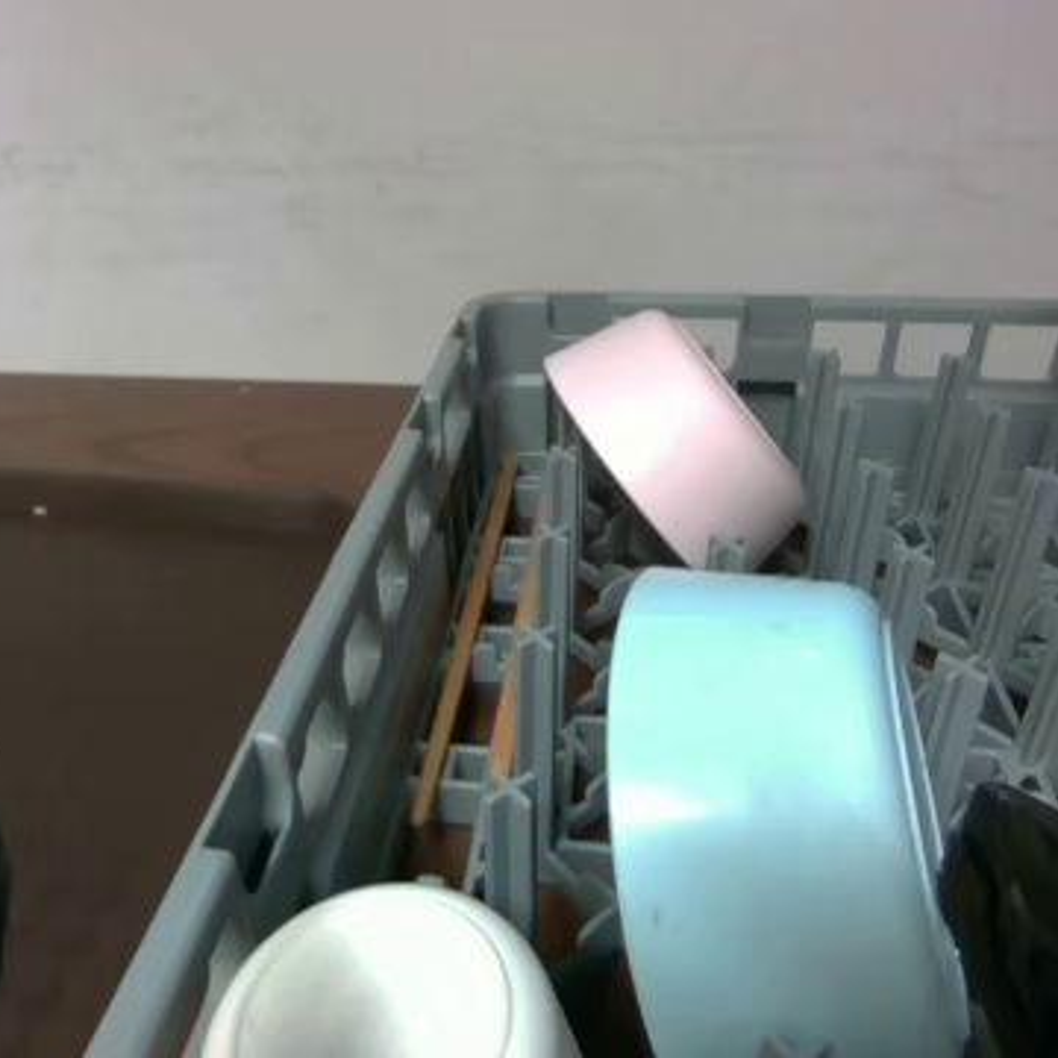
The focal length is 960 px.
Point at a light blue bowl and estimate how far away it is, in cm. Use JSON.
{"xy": [768, 777], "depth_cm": 16.6}
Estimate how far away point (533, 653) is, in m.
0.251
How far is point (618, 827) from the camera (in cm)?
16.7
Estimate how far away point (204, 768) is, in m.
0.335
